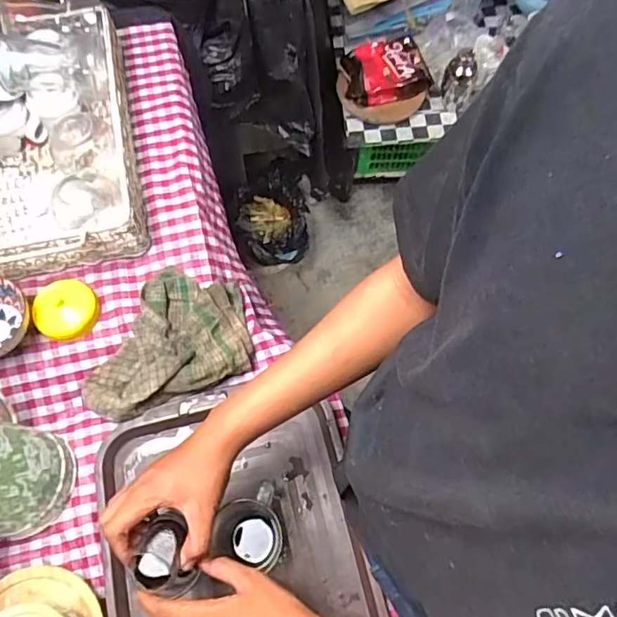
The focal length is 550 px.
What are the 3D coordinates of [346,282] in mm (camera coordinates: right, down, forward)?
(114, -78, 1632)

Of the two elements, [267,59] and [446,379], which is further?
[267,59]

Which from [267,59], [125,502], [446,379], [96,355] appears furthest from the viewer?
[267,59]

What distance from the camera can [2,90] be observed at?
0.79 m

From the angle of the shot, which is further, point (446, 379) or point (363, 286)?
point (363, 286)

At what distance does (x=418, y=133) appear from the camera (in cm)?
137.0

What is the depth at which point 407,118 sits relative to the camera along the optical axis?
135.3 cm

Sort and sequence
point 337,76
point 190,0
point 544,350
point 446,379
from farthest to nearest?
point 337,76
point 190,0
point 446,379
point 544,350

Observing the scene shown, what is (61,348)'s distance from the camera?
2.396ft

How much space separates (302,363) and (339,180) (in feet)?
4.52

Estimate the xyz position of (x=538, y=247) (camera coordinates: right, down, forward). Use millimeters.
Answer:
(107, -28, 255)

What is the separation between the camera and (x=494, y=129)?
281 millimetres

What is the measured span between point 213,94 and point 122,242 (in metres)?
0.55

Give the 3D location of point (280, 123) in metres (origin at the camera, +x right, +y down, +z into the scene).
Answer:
(-0.067, -0.435, 1.292)

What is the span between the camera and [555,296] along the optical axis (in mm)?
245

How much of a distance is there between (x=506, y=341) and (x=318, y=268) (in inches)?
54.03

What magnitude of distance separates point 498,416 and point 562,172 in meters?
0.12

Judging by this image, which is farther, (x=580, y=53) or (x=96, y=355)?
(x=96, y=355)

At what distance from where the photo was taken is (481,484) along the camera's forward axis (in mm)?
301

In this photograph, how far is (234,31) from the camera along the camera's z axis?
42.89 inches

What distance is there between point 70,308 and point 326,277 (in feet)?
3.23

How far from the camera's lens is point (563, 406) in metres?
0.24

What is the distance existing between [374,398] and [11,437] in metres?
0.41
